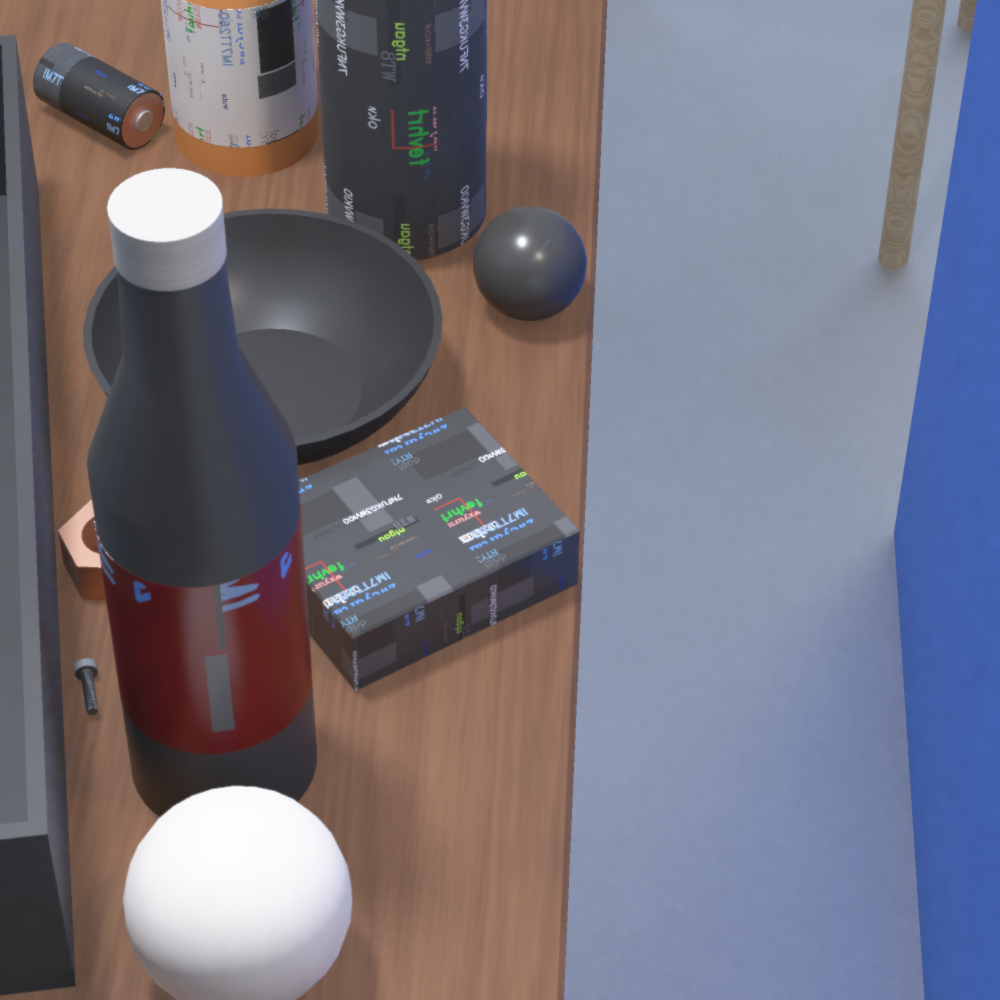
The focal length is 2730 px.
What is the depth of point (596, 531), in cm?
225.4
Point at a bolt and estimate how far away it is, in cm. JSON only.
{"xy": [86, 676], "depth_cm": 89.9}
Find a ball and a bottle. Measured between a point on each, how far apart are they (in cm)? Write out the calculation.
Ball: pixel (237, 897), depth ≈ 77.0 cm
Bottle: pixel (198, 517), depth ≈ 76.1 cm
Difference in the image plane ≈ 10.8 cm
Depth difference = 77.0 - 76.1 = 0.9 cm
Straight-line distance = sqrt(difference in the image plane^2 + depth difference^2) = sqrt(10.8^2 + 0.9^2) = 10.8 cm
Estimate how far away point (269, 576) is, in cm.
78.9
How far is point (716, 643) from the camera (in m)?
2.169
